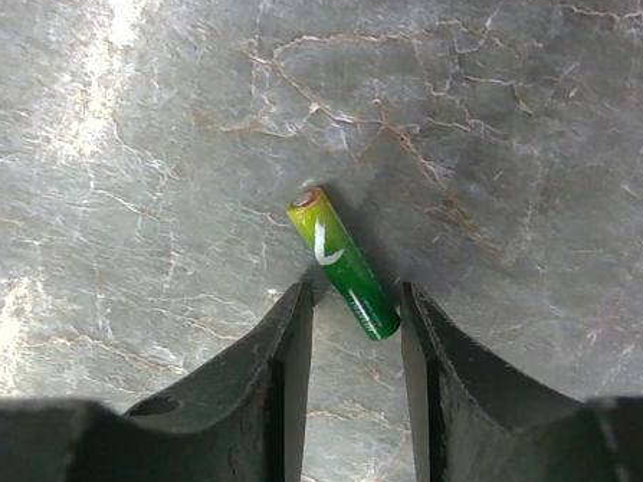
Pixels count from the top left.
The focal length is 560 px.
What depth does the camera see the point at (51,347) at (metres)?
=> 0.166 metres
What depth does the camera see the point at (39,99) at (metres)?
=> 0.135 metres
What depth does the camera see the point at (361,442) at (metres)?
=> 0.176 metres
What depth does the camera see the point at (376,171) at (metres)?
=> 0.138 metres
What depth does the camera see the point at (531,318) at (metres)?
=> 0.153 metres
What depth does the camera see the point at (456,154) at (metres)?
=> 0.134 metres
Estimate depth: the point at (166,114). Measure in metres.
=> 0.135 metres
